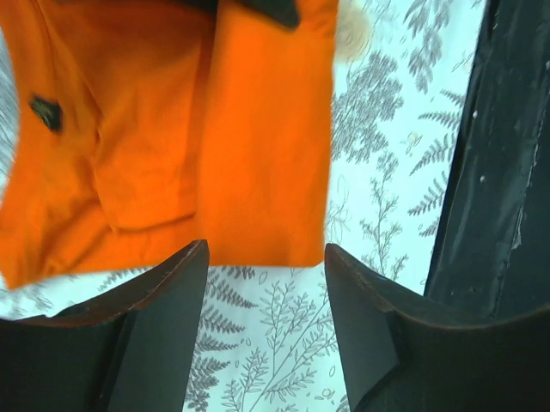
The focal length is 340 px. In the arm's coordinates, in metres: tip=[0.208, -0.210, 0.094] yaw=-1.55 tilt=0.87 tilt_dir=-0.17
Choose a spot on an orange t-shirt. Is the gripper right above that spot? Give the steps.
Orange t-shirt: pixel (174, 128)
Spot straight below the gripper: (253, 241)
Gap right in the picture ≈ -0.043 m
Gap up in the picture ≈ 0.065 m
Picture right, in the arm's axes = (cos(yaw), sin(yaw)) = (cos(-1.55), sin(-1.55)) = (0.021, -1.000)
Picture up, in the arm's axes = (-sin(yaw), cos(yaw)) = (1.000, 0.021)
Move = gap right * picture right + gap up * picture up = -0.043 * (0.021, -1.000) + 0.065 * (1.000, 0.021) = (0.064, 0.044) m
New position = tip + move = (0.208, -0.210) + (0.064, 0.044) = (0.272, -0.166) m
Length of the move = sqrt(0.064^2 + 0.044^2) = 0.078 m
Lined up (within 0.02 m)? 0.078 >= 0.02, so no
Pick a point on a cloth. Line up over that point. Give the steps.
Cloth: pixel (411, 47)
Spot straight below the gripper: (253, 241)
Gap right in the picture ≈ 0.126 m
Gap up in the picture ≈ 0.135 m
Picture right, in the arm's axes = (cos(yaw), sin(yaw)) = (cos(-1.55), sin(-1.55)) = (0.021, -1.000)
Picture up, in the arm's axes = (-sin(yaw), cos(yaw)) = (1.000, 0.021)
Move = gap right * picture right + gap up * picture up = 0.126 * (0.021, -1.000) + 0.135 * (1.000, 0.021) = (0.138, -0.123) m
New position = tip + move = (0.208, -0.210) + (0.138, -0.123) = (0.346, -0.333) m
Length of the move = sqrt(0.138^2 + (-0.123)^2) = 0.185 m
Already lined up (within 0.02 m)? 0.185 >= 0.02, so no
